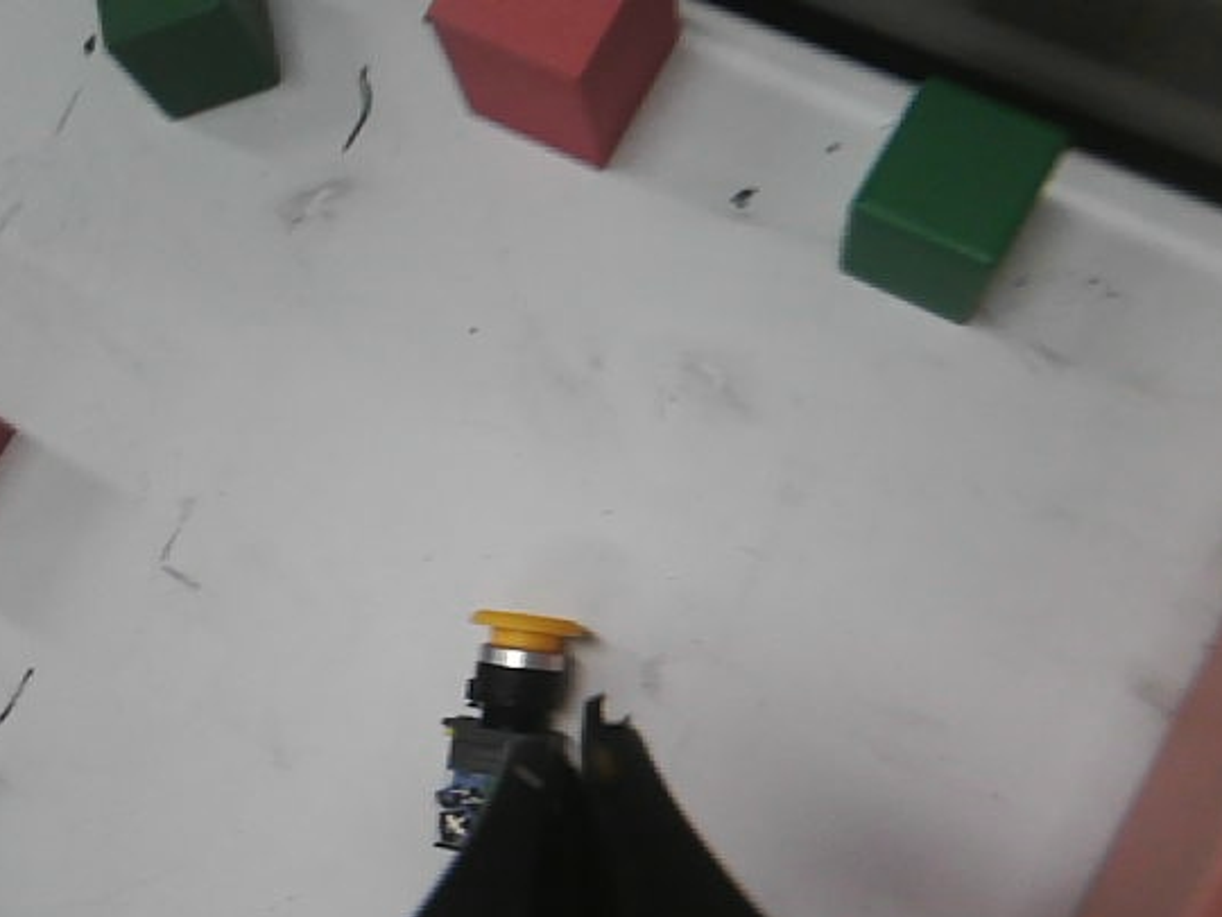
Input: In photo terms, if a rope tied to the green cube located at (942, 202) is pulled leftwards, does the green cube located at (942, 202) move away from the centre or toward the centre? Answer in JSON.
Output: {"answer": "toward the centre"}
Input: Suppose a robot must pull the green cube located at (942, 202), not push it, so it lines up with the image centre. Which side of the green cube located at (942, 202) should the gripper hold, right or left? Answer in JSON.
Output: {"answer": "left"}
